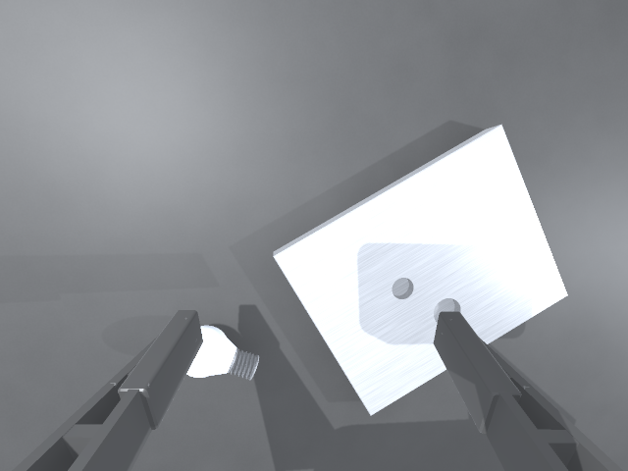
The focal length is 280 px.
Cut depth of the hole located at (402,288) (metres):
0.005 m
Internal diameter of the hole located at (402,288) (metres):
0.012 m
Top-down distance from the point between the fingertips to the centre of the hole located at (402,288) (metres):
0.048 m
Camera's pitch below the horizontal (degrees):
79 deg
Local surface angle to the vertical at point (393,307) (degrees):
90 deg
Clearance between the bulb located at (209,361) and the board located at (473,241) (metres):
0.032 m
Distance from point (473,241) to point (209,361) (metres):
0.140 m
